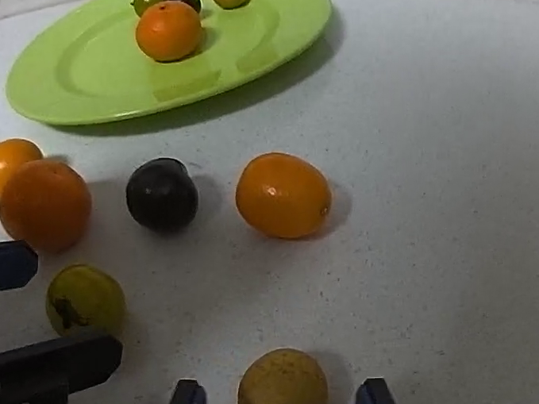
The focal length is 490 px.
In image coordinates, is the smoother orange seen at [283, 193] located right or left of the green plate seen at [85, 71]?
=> right
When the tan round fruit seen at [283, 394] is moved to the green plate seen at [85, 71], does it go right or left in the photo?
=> left
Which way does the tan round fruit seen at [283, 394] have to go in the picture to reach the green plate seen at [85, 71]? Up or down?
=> up
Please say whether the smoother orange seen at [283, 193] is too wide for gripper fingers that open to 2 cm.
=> yes
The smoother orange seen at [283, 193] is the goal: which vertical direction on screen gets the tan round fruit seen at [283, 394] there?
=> up
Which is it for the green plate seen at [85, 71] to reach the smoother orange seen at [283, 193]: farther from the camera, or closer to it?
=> closer
